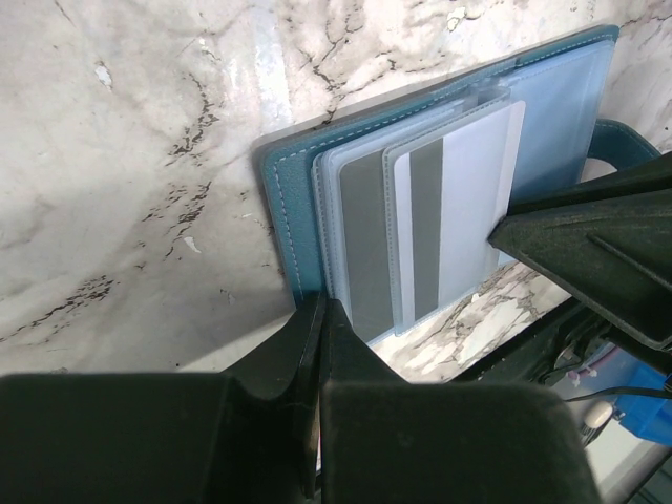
- Camera-to-spot at pixel (656, 441) range in cm?
- 72 centimeters
- The spot at pixel (40, 183) — depth in cm?
- 9 centimeters
- Please tell me the depth of the spot at pixel (383, 263) as seen from the camera. I need it in cm.
- 15 centimeters
